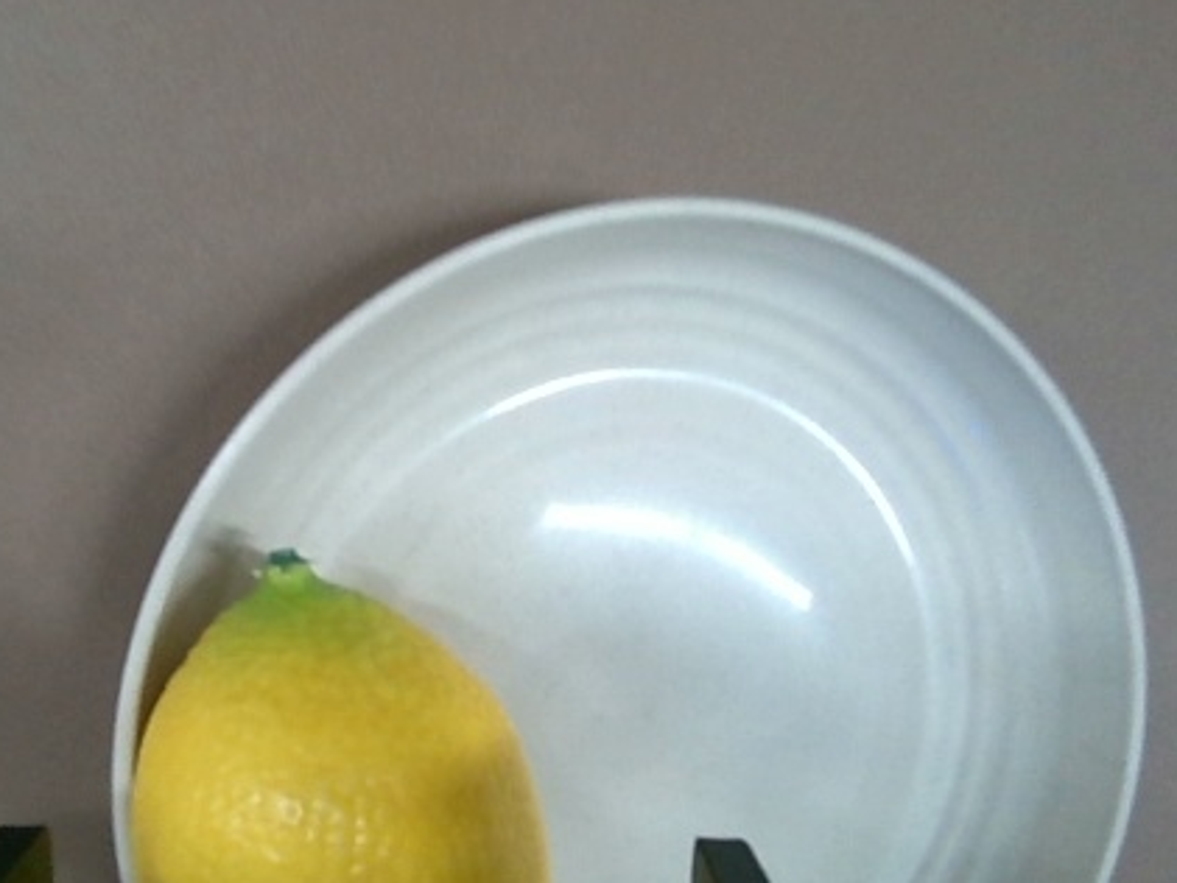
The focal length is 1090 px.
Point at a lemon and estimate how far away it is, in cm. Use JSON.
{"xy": [342, 873], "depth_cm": 14.5}
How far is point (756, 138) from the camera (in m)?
0.211
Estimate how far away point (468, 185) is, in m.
0.200
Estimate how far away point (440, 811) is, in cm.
15.1
